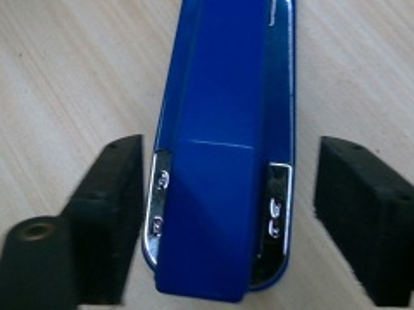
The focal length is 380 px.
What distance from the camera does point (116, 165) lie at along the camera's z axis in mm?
83

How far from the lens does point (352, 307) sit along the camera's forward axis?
0.483 ft

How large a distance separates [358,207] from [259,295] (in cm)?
8.3

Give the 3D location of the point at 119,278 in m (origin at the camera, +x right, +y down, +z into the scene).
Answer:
(-0.018, 0.025, 0.076)

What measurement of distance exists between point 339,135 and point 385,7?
0.06 m

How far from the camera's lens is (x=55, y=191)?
6.37 inches

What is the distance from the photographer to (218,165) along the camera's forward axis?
101 mm

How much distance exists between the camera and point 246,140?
0.337 feet

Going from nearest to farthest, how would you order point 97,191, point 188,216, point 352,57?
1. point 97,191
2. point 188,216
3. point 352,57

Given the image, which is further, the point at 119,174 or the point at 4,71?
the point at 4,71

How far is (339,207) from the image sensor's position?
3.55 inches

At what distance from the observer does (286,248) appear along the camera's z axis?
137 mm

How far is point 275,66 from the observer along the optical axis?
0.489 feet

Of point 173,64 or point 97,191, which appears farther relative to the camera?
point 173,64

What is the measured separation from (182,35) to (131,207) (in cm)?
9.6

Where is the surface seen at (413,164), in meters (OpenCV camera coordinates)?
(0.083, 0.004, 0.153)

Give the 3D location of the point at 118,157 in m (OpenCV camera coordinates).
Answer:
(-0.021, 0.001, 0.088)

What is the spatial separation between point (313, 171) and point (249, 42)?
65 millimetres

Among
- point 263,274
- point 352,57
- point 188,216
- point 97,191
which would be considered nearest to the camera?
point 97,191

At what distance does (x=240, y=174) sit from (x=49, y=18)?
133mm

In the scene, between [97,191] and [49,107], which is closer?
[97,191]

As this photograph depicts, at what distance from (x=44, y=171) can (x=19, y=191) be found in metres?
0.01

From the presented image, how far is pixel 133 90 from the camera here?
0.17 meters
